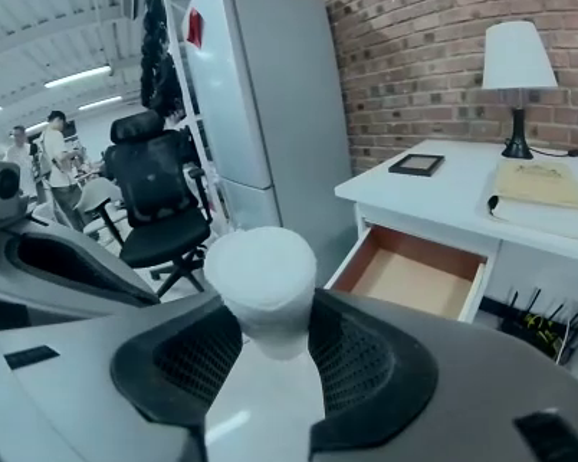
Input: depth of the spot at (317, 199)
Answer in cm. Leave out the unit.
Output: 99.2
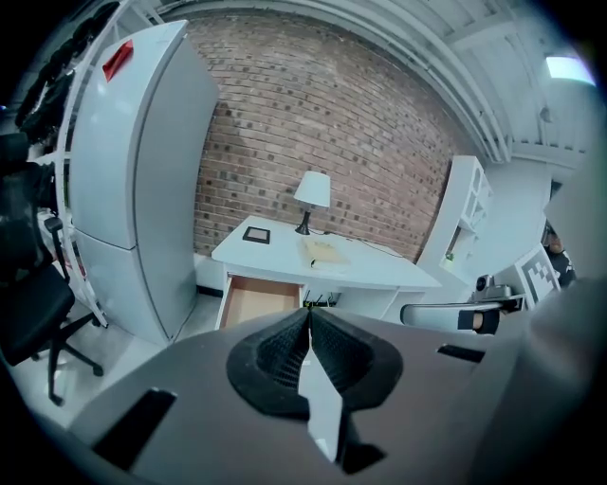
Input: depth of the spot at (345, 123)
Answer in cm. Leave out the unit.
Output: 82.0
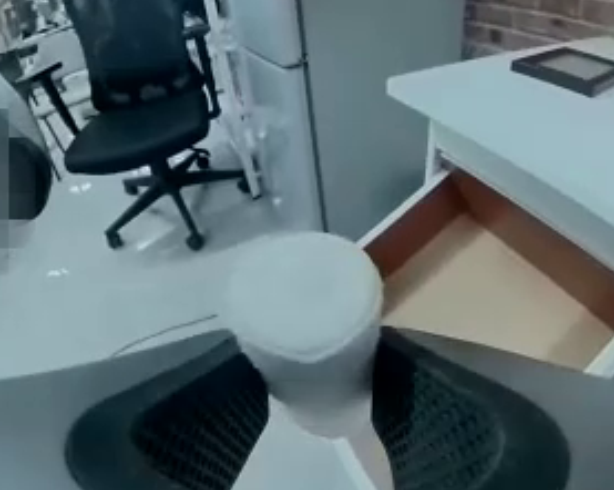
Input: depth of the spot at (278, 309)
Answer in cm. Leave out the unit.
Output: 8.4
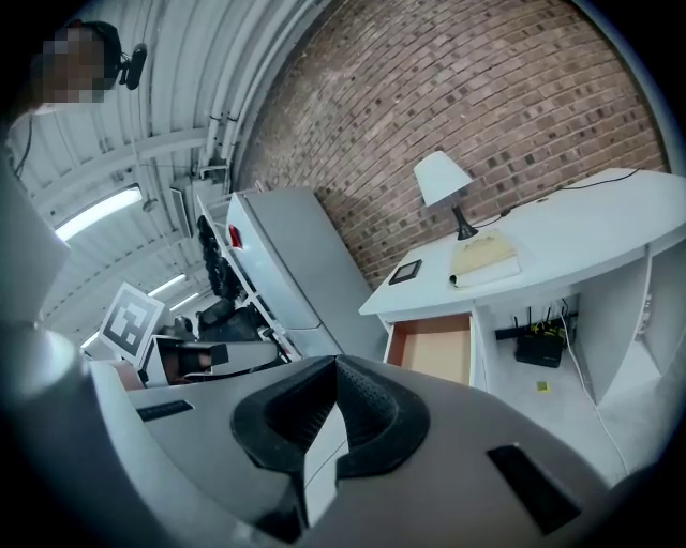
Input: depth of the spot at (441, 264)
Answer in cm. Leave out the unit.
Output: 50.9
